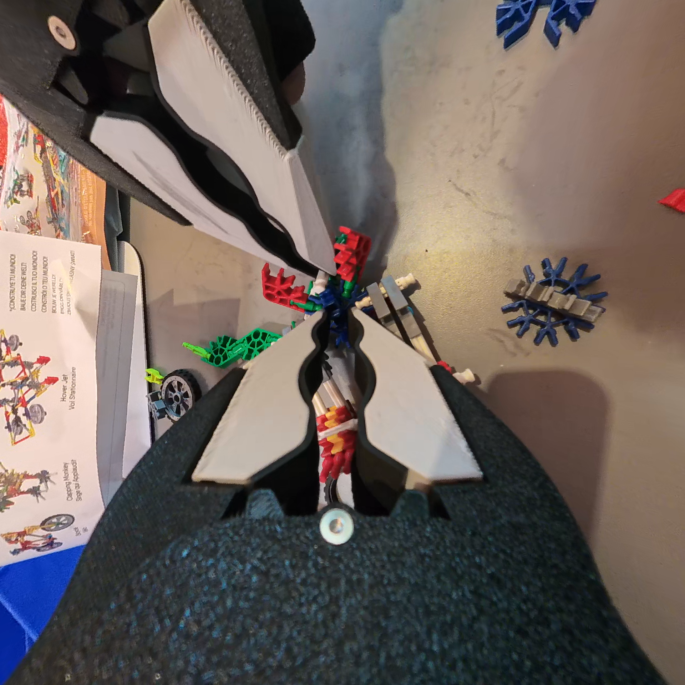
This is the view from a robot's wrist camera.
Range to the spot at pixel (9, 349)? In cm, please.
13.3
distance from camera to the spot at pixel (408, 484)? In cm, please.
6.5
The spot at pixel (471, 459) and the spot at pixel (336, 74): how much farther off is the second one? In cm, please.
10.2
